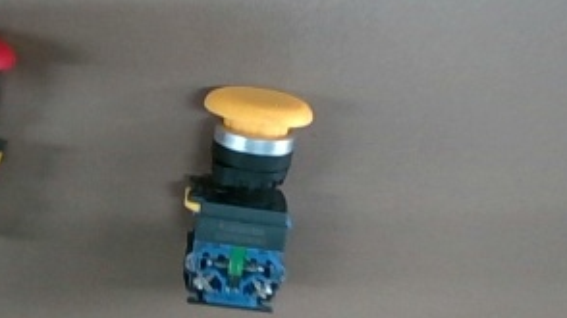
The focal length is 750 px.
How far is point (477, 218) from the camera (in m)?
0.305
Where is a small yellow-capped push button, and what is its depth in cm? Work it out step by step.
Pixel: (251, 110)
Edges: (211, 112), (311, 112)
Apparent span = 311 - 211 = 100 px
Actual span ≈ 3.6 cm
Depth = focal length · actual span / apparent span = 750 · 3.6 / 100 = 27.0 cm
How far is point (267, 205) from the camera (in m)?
0.275
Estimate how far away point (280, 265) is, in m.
0.276
